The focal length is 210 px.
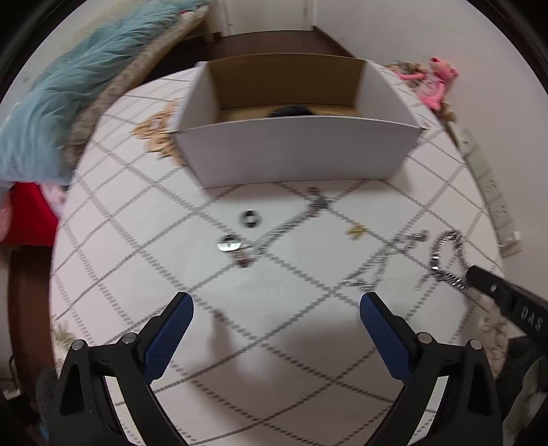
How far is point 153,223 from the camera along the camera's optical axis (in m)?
0.164

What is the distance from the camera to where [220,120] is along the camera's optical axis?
0.204m

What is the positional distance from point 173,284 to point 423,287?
0.201 meters

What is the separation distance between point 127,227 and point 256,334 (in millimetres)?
151

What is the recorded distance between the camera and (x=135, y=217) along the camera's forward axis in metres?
0.168

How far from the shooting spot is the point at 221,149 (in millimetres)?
129

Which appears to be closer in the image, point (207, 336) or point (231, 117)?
point (207, 336)

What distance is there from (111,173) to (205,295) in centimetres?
19.6

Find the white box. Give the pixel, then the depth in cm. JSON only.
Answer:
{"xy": [298, 151], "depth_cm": 13.8}

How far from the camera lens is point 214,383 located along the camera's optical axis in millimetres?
119

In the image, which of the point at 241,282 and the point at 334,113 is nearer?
the point at 241,282

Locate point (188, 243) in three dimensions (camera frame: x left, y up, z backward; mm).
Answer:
(70, -8, -157)

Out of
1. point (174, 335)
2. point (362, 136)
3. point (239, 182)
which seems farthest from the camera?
point (239, 182)

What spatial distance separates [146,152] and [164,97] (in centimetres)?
12.4

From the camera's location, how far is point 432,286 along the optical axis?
13.8cm

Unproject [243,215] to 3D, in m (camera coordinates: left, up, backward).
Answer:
(0.025, 0.014, -0.165)

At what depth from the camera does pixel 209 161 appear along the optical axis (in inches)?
5.51

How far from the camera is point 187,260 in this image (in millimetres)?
152
